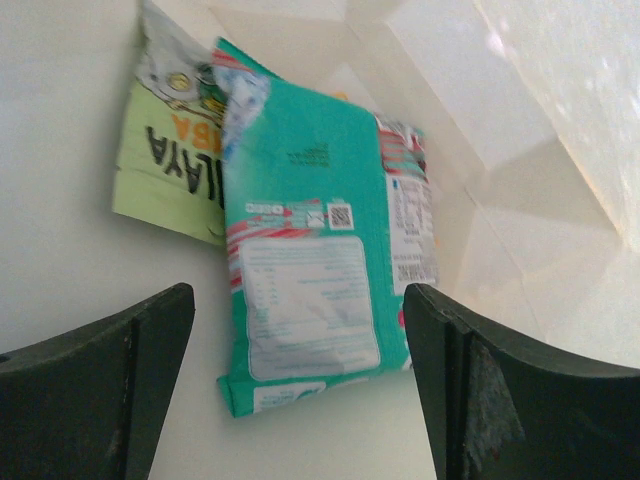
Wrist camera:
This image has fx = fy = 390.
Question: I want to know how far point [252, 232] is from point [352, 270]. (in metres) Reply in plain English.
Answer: A string stretched from point [252, 232] to point [352, 270] would measure 0.050m.

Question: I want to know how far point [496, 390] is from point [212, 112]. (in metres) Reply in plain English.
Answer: A string stretched from point [496, 390] to point [212, 112] would measure 0.162m.

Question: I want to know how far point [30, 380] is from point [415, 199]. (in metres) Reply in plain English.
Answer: A string stretched from point [30, 380] to point [415, 199] would measure 0.189m.

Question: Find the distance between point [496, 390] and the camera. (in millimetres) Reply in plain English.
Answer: Point [496, 390] appears at a camera distance of 76mm.

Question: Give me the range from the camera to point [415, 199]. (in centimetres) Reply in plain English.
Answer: Point [415, 199] sits 21.7cm from the camera.

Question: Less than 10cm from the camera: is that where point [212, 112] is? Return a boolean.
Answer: False

